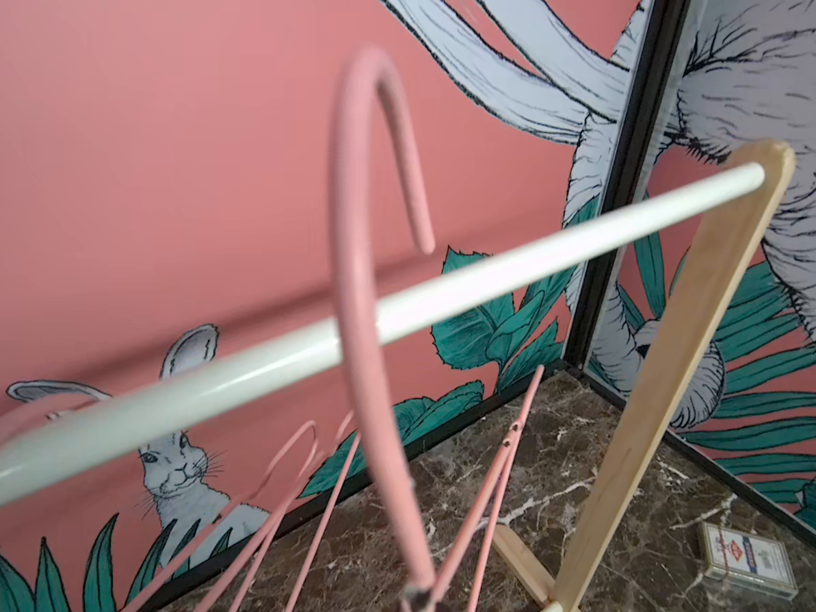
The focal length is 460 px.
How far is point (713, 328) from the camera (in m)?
0.263
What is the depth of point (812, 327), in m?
0.560
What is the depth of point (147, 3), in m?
0.307
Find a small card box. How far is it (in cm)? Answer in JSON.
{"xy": [750, 558], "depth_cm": 53.3}
